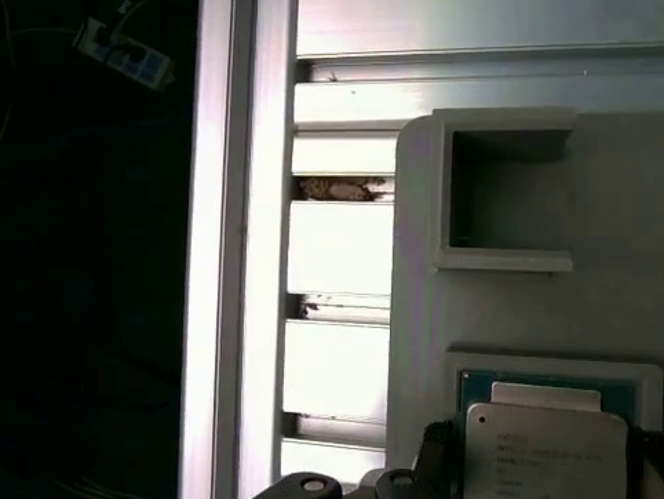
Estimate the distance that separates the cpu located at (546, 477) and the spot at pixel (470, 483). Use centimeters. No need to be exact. My estimate is 2 cm.
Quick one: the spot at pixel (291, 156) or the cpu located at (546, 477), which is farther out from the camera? It would be the spot at pixel (291, 156).
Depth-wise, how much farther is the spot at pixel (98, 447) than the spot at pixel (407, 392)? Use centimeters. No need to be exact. About 89 cm further away.
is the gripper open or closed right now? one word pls Open
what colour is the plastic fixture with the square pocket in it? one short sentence The fixture is grey.
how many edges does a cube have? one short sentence A cube has 12 edges.
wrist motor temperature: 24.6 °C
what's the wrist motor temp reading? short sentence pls The wrist motor temperature is 24.6 °C.
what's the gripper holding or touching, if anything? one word CPU
